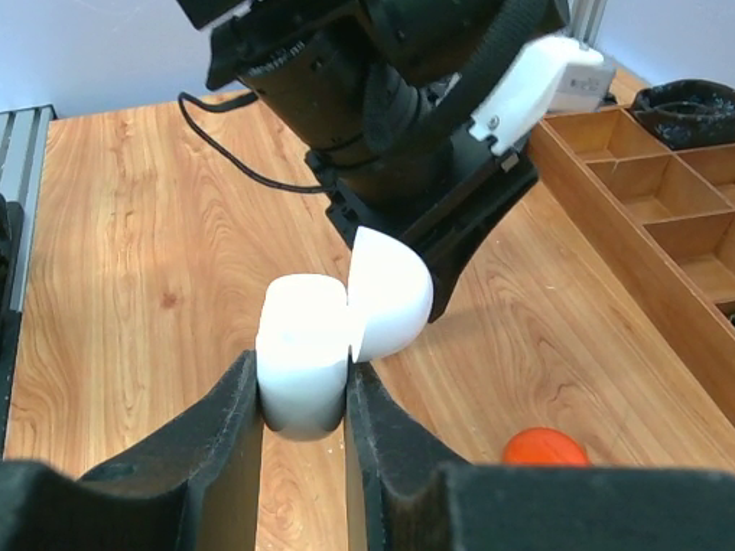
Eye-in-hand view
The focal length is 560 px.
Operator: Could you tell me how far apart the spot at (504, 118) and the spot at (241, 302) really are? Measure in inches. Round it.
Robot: 10 in.
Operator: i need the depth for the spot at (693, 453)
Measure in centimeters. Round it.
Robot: 35 cm.
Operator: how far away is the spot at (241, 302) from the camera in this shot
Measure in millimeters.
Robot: 439 mm.
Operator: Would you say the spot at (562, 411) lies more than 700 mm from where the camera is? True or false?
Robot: False.
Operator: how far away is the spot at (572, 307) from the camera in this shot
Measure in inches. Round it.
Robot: 17 in.
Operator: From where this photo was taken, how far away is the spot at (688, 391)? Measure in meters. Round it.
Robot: 0.39 m.
